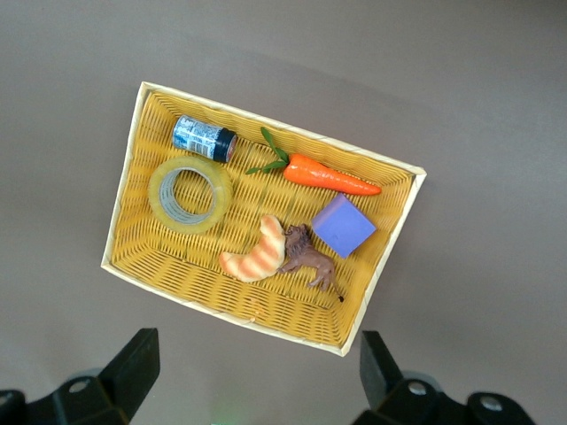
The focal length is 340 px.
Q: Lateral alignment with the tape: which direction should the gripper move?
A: Left.
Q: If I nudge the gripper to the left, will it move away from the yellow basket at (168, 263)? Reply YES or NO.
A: NO.
